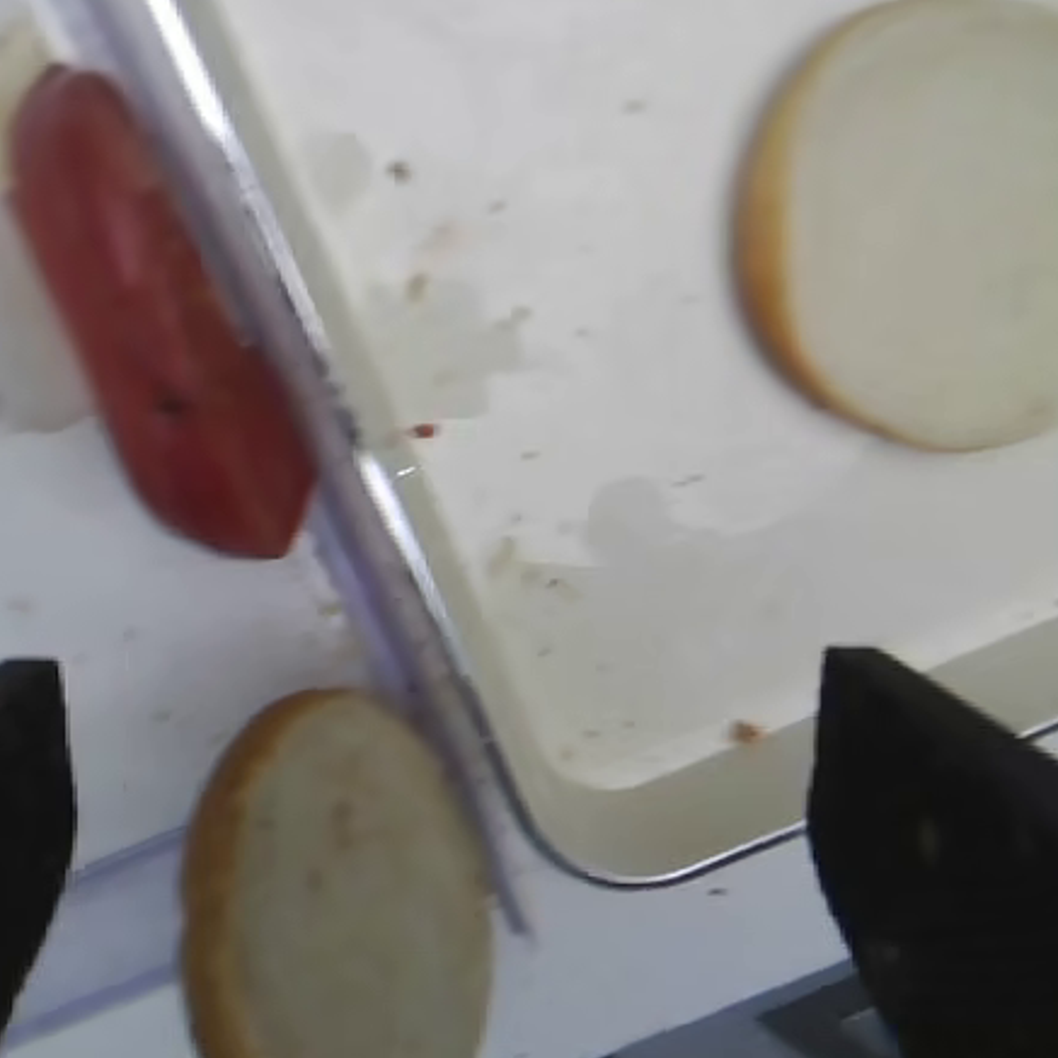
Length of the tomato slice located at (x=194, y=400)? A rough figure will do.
roughly 8 centimeters
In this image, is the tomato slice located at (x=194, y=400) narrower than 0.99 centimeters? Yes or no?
no
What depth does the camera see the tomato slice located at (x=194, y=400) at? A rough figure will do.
roughly 19 centimeters
